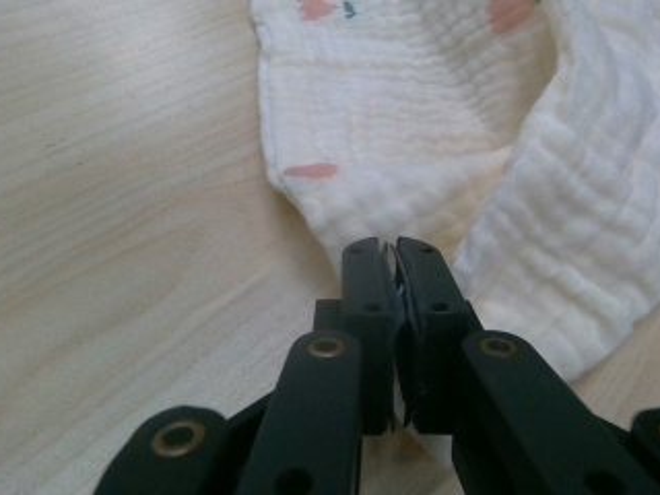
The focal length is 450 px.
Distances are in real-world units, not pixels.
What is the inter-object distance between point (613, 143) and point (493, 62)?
48 millimetres

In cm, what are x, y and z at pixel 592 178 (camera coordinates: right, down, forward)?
(7.0, -1.8, 11.7)

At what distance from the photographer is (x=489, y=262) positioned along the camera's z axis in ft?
0.352

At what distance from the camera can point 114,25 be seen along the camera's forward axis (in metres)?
0.163

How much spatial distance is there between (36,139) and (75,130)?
1.1 centimetres

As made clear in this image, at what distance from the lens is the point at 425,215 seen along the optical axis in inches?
4.46

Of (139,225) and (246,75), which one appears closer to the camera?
(139,225)

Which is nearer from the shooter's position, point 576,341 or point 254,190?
point 576,341

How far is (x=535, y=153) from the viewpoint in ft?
0.359

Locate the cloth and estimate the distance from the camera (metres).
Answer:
(576, 207), 0.115 metres

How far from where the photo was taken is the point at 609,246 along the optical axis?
0.379ft

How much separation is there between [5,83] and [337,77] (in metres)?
0.106

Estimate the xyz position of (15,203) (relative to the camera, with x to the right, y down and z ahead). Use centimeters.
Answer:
(-8.6, -1.2, 12.4)

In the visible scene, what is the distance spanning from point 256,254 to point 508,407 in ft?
0.270

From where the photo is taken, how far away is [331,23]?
173 mm

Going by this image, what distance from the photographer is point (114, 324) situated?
0.364 ft

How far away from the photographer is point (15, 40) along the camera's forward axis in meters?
0.154

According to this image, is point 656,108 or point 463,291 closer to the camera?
point 463,291
